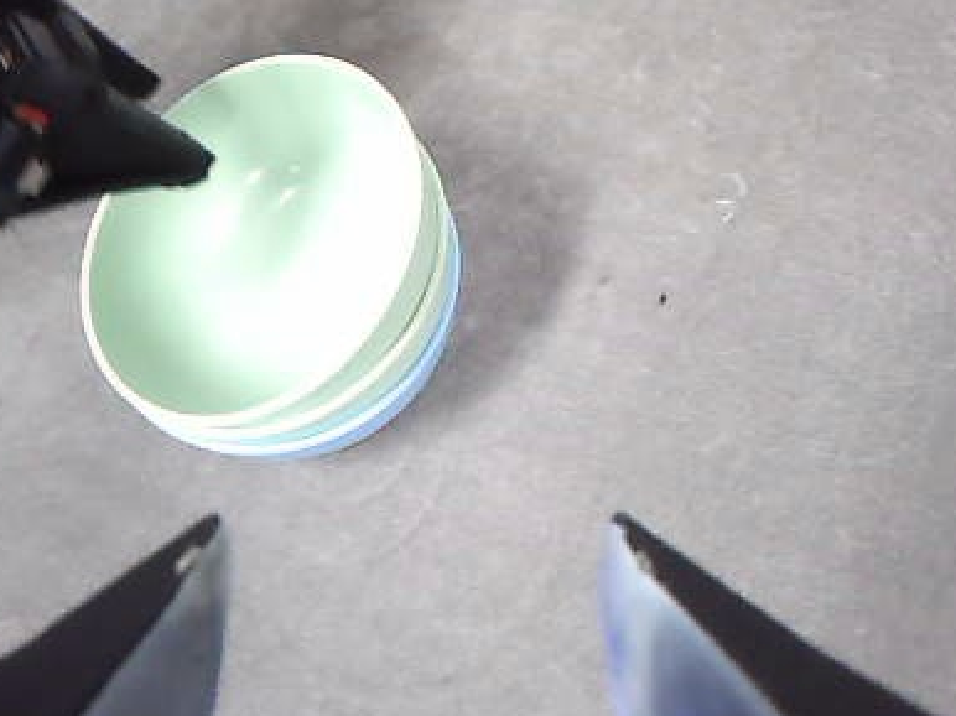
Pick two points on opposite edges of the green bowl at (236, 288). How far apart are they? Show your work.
Actual size ≈ 13.9 cm
Edge pixels: (132, 400), (379, 84)
Apparent size = √((379 − 132)² + (400 − 84)²) = 401 px
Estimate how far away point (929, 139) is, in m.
0.435
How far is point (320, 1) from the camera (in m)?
0.522
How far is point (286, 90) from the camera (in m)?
0.414
